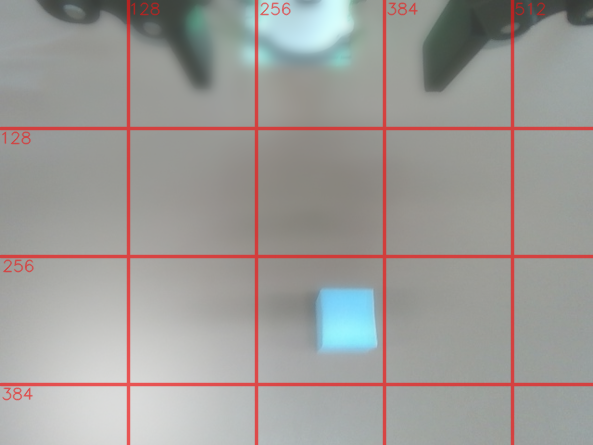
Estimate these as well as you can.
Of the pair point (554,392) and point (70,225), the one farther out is point (70,225).
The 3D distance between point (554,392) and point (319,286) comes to 28.8 centimetres.
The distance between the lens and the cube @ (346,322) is 37.0 centimetres.
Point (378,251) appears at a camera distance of 47.6 centimetres.
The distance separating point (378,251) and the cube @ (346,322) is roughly 13.6 centimetres.
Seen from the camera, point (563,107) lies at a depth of 59.8 centimetres.
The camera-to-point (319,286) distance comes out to 45.2 centimetres.
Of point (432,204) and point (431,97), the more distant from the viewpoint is point (431,97).
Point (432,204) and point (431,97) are 20.8 centimetres apart.
